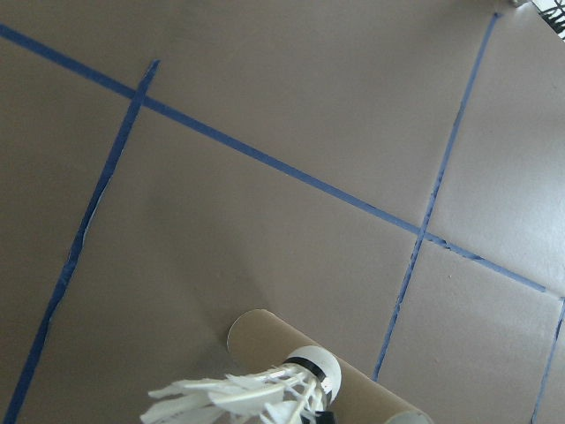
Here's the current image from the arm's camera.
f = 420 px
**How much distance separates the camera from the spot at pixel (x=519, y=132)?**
64.6 centimeters

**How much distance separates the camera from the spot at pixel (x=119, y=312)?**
40.0 centimeters

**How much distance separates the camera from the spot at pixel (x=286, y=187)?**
47.2 centimeters

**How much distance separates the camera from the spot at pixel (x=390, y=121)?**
53.3 centimeters

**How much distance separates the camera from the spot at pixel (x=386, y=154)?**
53.3 centimeters

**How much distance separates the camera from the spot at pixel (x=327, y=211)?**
49.8 centimeters

